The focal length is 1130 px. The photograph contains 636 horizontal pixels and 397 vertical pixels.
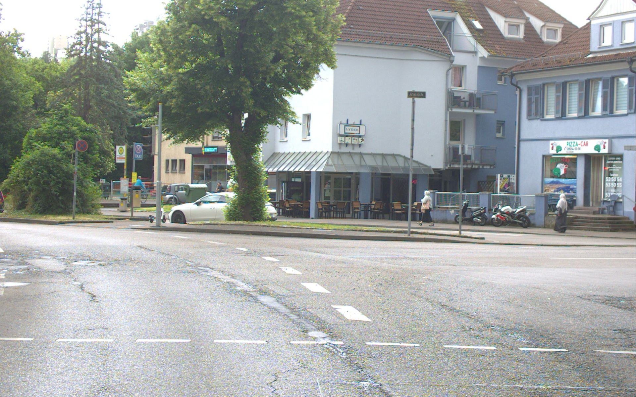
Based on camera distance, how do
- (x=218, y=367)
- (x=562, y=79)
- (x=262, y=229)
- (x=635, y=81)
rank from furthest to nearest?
(x=562, y=79) → (x=635, y=81) → (x=262, y=229) → (x=218, y=367)

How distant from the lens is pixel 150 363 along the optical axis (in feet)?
30.4

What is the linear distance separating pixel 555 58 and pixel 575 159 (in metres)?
5.17

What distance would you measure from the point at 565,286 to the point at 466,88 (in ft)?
140

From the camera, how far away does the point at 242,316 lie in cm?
1243

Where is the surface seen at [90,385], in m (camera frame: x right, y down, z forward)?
(-1.63, 1.38, 8.23)

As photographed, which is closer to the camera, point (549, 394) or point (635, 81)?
point (549, 394)

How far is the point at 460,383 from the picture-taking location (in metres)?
8.68

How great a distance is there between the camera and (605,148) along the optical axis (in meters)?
49.5

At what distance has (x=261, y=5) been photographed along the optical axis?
33.3 m

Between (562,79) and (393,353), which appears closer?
(393,353)

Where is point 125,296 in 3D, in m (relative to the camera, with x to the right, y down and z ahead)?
(-2.44, 1.30, 14.56)

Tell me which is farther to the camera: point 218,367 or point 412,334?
point 412,334

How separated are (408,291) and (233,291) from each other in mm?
2601

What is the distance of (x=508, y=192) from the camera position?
175 feet

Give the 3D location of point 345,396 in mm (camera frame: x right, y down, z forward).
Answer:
(213, 1416, 8016)

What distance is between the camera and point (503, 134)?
2401 inches

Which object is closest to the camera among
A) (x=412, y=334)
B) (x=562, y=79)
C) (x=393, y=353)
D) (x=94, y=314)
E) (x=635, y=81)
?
(x=393, y=353)

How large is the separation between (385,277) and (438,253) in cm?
801

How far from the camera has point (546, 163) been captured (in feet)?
176

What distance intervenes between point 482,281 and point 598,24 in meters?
38.4

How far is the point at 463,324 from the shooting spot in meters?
12.5

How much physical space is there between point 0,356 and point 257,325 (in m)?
3.05
